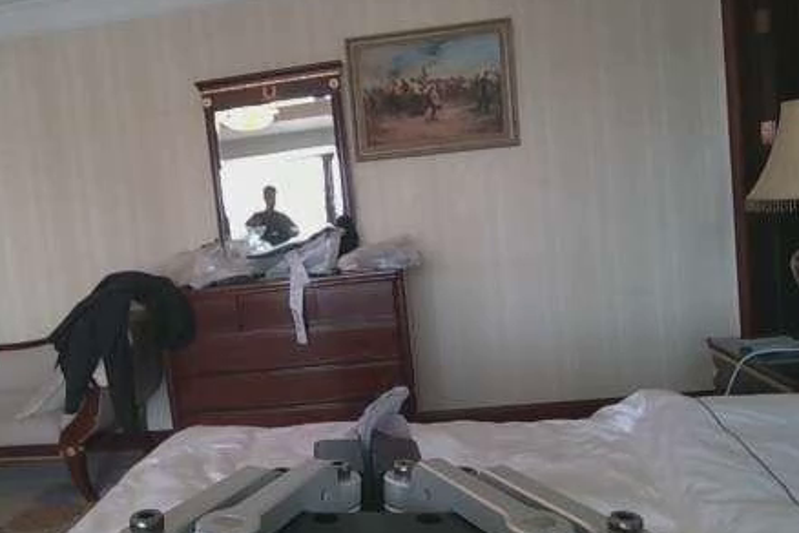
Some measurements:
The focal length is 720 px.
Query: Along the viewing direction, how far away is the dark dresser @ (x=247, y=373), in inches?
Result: The dark dresser @ (x=247, y=373) sits about 131.8 in away.
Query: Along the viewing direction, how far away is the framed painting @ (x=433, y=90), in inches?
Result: The framed painting @ (x=433, y=90) sits about 139.8 in away.
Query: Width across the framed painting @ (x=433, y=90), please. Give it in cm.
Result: It measures about 80.7 cm.
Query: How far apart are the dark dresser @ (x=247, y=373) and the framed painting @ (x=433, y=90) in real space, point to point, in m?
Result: My estimate is 1.663 m.
